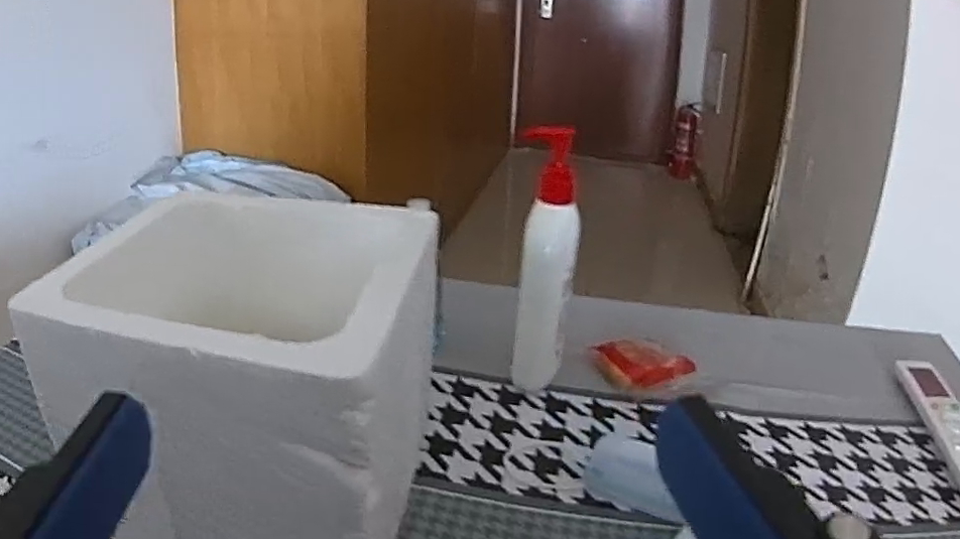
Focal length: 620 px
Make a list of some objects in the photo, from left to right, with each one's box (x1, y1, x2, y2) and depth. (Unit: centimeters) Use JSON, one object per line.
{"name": "white pump bottle", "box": [511, 127, 581, 391], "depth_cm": 41.8}
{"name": "blue face mask", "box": [584, 430, 685, 524], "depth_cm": 33.9}
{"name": "red plastic packet", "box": [591, 340, 696, 393], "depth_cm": 45.0}
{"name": "red fire extinguisher", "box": [669, 104, 700, 179], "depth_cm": 343.4}

